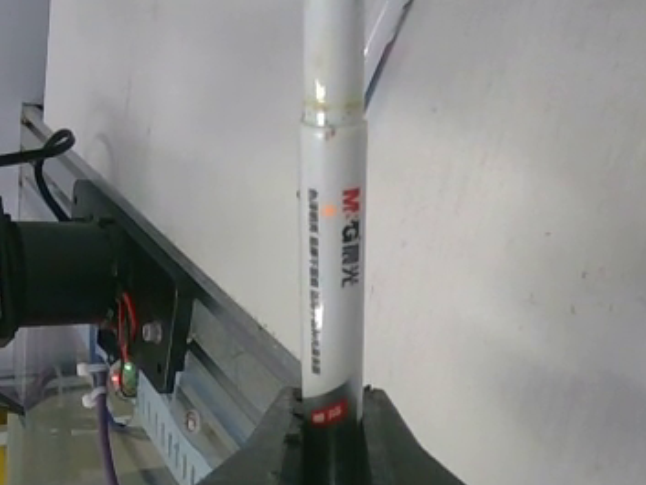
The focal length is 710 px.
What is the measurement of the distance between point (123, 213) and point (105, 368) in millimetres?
118

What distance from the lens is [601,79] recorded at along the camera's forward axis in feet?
0.557

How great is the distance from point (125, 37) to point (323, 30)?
1.252 ft

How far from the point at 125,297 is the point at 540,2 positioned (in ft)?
0.988

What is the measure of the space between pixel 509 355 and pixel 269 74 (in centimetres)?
16.5

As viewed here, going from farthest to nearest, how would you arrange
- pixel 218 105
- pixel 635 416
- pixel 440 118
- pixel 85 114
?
pixel 85 114 > pixel 218 105 > pixel 440 118 > pixel 635 416

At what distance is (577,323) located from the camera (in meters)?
0.172

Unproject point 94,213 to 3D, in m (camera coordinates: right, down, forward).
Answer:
(-0.151, -0.018, 0.479)

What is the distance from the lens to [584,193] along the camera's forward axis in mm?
172

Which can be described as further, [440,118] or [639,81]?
[440,118]

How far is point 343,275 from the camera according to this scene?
108 millimetres

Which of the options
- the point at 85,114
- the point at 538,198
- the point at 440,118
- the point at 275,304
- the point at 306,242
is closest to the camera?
the point at 306,242

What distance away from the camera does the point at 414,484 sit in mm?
91

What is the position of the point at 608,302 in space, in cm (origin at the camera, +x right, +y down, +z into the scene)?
(6.7, 1.4, 16.5)

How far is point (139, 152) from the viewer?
427 millimetres

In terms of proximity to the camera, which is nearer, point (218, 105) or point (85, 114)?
point (218, 105)

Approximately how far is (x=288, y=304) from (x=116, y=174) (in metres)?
0.223

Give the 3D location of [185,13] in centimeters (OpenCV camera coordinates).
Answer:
(-6.8, -11.3, 37.1)

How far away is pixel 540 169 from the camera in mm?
183

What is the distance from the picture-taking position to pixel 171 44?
387mm

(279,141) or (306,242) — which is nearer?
(306,242)

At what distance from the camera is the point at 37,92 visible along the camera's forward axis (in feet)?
2.250

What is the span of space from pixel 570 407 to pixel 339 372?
85 millimetres
